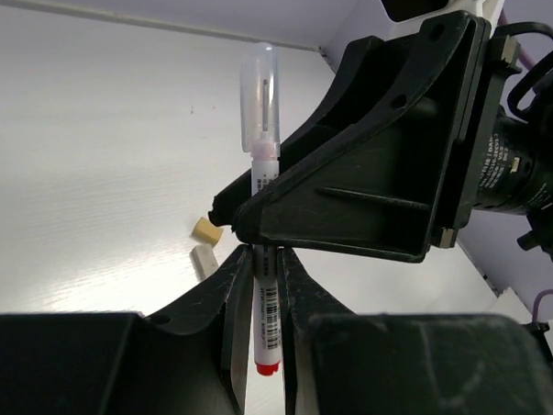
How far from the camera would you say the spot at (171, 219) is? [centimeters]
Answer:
43
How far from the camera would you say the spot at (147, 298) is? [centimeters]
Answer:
36
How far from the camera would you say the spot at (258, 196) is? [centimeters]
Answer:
14
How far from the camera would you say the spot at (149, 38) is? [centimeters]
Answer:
60
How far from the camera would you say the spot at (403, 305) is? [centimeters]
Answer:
55
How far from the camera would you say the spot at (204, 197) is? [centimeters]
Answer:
47
